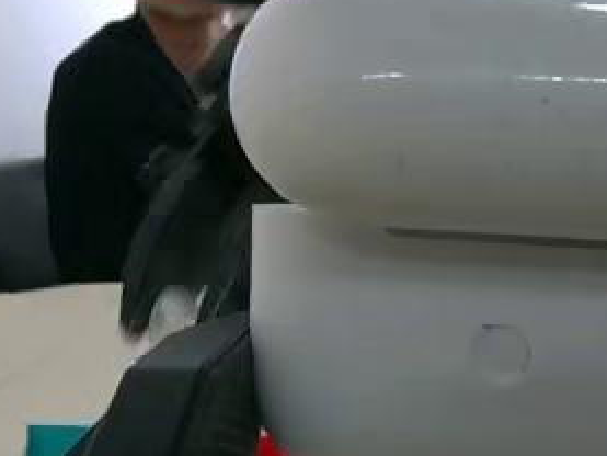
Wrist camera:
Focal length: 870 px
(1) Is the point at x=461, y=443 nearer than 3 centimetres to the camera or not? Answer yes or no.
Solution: no
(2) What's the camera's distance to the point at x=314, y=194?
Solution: 8.0 centimetres
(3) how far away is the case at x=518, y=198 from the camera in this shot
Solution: 7.5 centimetres
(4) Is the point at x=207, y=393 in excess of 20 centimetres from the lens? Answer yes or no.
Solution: no
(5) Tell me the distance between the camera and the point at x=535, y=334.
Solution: 8.2 centimetres
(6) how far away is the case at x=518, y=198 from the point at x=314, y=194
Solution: 1.8 centimetres
